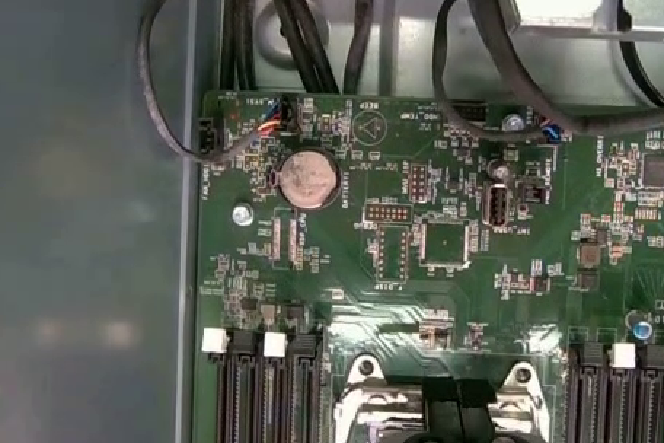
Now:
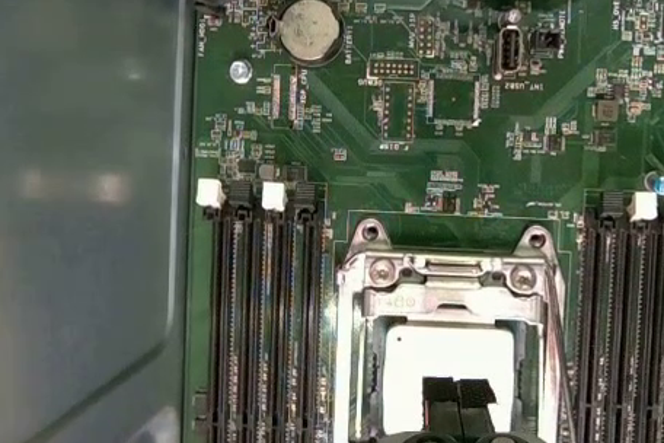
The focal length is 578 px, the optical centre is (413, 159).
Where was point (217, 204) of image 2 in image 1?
[221, 350]
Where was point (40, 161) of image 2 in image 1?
[59, 372]
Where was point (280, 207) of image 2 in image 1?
[280, 354]
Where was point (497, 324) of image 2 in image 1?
out of view
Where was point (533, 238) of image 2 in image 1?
[520, 372]
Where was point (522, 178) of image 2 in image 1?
[509, 317]
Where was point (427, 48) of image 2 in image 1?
[419, 194]
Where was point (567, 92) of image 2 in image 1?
[552, 236]
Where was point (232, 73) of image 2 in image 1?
[234, 217]
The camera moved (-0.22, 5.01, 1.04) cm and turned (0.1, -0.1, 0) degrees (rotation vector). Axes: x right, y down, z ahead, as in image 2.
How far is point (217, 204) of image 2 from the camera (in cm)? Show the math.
Same point in image 1: (221, 350)
Lens distortion: small
With the camera's turn undone = (221, 350) rotated by (-0.1, 0.1, 0) degrees = (222, 351)
Parallax in y = 351 - 204 = 147 px
Pixels from centre = 351 - 159 = 192 px
Depth = (focal length * move down - pixels from centre * move ahead) / parallax = (578 * 5.01 - 192 * 1.04) / 147 = (2895.78 - 199.68) / 147 = 2696.1 / 147 = 18.3 cm
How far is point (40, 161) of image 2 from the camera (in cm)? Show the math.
Same point in image 1: (59, 372)
Lens distortion: small
With the camera's turn undone = (59, 372) rotated by (-0.1, 0.1, 0) degrees = (60, 373)
Parallax in y = 373 - 161 = 212 px
Pixels from centre = 373 - 159 = 214 px
Depth = (focal length * move down - pixels from centre * move ahead) / parallax = (578 * 5.01 - 214 * 1.04) / 212 = (2895.78 - 222.56) / 212 = 2673.22 / 212 = 12.6 cm
